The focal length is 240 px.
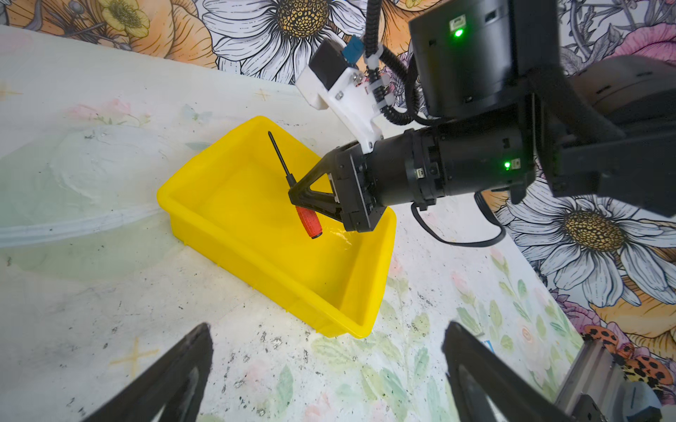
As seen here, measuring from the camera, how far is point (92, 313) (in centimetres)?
21.0

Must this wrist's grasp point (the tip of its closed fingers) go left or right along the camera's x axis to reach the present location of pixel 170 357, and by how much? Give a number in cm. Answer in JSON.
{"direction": "left", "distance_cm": 4.9}

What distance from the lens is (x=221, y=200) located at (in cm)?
31.5

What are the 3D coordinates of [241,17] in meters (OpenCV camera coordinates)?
(-0.159, -0.313, 0.425)

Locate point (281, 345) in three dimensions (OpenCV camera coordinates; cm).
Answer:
(-5.4, 14.7, 26.2)

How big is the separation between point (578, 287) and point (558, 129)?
71.5cm

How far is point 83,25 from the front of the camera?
0.36m

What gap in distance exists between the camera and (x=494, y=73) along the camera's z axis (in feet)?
0.44

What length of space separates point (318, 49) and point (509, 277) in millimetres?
596

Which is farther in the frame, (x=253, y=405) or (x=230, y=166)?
(x=230, y=166)

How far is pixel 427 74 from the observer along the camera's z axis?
148 mm

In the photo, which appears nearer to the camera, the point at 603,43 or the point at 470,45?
the point at 470,45

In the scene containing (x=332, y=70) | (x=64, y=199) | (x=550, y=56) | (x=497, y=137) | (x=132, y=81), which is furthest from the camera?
(x=132, y=81)

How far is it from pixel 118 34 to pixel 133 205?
12.14 inches

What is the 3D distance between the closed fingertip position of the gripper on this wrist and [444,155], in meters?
0.14

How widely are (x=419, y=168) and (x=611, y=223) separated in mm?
679

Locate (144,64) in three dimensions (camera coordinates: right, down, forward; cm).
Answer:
(-30.2, -21.2, 38.5)

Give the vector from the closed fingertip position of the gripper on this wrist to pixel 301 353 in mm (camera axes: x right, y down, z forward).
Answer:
(-32, 107, 172)

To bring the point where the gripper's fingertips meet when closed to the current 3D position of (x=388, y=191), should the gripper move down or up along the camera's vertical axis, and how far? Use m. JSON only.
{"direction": "up", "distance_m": 0.060}

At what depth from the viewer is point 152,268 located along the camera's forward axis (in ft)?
0.81

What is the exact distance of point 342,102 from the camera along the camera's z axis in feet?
0.65

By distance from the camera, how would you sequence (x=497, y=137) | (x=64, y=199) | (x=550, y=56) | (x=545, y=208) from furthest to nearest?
(x=545, y=208) → (x=64, y=199) → (x=497, y=137) → (x=550, y=56)

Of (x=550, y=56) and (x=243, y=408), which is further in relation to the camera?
(x=243, y=408)

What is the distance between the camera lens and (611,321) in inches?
21.63

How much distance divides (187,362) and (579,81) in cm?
24.0

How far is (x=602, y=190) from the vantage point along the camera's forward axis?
128 mm

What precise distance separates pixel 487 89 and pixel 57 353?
359 millimetres
